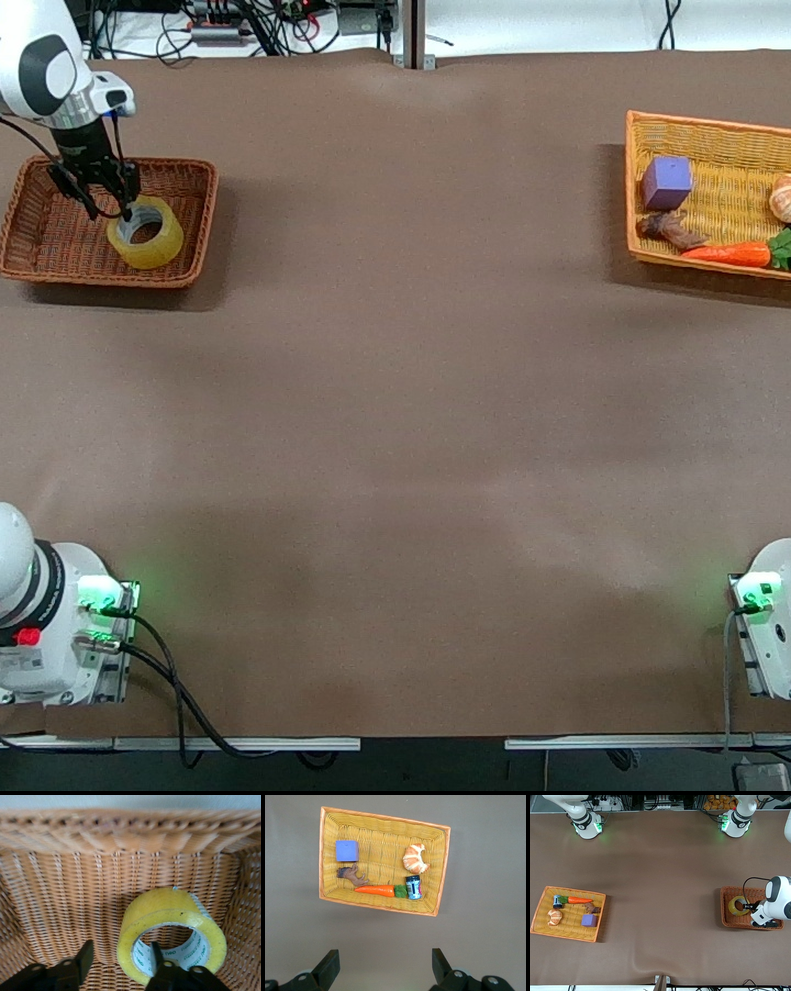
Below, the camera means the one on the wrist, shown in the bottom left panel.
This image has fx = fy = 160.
### Work out how far left or right the tape near [163, 907] is from the claw.
A: 4.0 centimeters left
B: 4.0 centimeters right
B: 4.0 centimeters right

